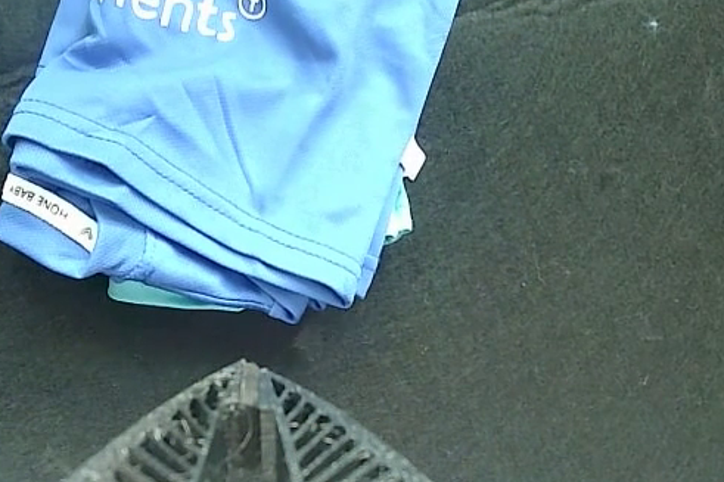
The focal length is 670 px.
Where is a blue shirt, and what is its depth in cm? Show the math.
Pixel: (241, 114)
Opposite edges: (42, 55), (408, 146)
Apparent size = sqrt((408 - 42)^2 + (146 - 55)^2) = 377 px
Real size ≈ 16.0 cm
Depth = focal length * real size / apparent size = 670 * 16.0 / 377 = 28.4 cm
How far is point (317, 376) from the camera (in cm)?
32.8
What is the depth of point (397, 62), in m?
0.293
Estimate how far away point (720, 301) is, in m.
0.407
